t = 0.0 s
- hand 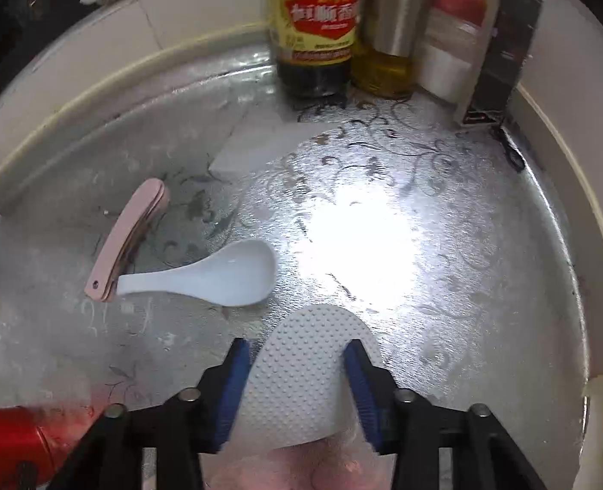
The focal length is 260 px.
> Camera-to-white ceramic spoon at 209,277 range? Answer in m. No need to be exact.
0.15 m
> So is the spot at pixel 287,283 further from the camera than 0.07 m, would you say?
Yep
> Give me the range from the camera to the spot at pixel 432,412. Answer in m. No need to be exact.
0.06 m
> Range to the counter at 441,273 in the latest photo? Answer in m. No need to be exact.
0.15 m
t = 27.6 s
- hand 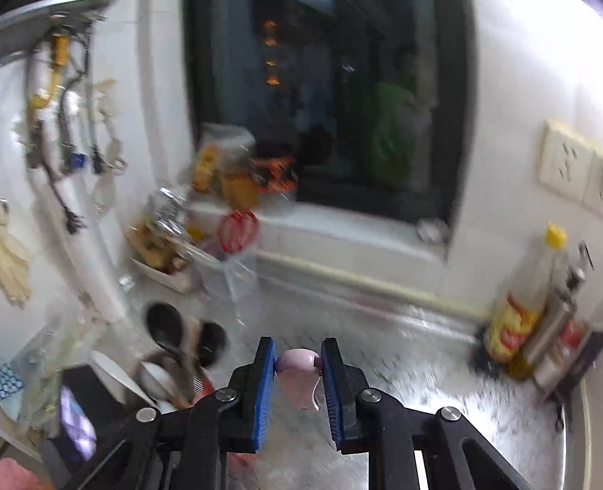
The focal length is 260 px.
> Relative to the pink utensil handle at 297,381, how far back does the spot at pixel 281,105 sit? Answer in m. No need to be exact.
0.39 m
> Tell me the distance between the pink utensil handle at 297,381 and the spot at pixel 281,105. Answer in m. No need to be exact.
0.53 m
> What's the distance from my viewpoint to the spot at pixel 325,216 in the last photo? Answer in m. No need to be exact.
0.51 m
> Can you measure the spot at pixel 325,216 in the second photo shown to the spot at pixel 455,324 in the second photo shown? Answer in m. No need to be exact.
0.31 m
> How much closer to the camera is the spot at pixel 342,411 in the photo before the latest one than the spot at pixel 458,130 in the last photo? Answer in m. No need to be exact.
0.25 m
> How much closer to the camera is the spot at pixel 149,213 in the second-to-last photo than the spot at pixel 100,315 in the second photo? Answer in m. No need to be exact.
0.25 m
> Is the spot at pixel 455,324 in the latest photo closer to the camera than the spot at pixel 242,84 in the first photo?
Nope
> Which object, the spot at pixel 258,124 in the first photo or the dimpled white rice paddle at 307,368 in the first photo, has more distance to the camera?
The spot at pixel 258,124 in the first photo
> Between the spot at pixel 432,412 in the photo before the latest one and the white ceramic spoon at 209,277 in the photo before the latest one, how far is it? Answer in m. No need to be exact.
0.13 m
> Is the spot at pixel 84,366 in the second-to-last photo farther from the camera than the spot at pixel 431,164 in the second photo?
Nope
